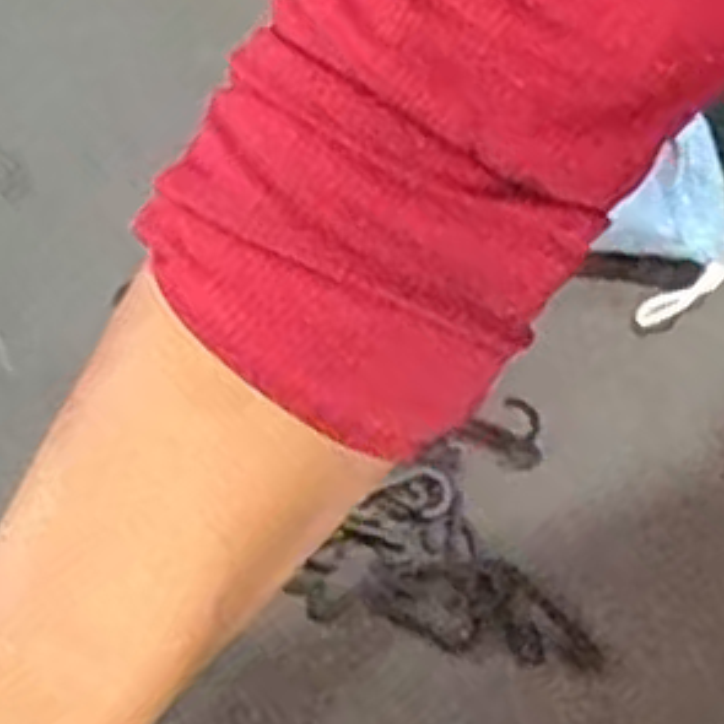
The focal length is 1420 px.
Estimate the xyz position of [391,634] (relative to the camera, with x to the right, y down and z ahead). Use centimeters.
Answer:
(0.8, 8.3, 44.5)

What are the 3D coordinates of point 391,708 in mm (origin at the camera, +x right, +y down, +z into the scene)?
(8, 103, 435)

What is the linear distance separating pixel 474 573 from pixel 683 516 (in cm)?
7.9

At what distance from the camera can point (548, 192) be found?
0.284 m

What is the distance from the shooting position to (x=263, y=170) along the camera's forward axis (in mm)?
279

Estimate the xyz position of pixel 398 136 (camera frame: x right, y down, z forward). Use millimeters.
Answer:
(7, -44, 279)

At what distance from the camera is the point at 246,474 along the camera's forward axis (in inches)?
11.24

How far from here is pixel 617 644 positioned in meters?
0.463

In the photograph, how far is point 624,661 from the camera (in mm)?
459

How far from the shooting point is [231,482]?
28.5cm

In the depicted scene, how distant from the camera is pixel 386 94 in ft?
0.914

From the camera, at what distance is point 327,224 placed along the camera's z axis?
10.98 inches

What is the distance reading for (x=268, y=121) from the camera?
280mm
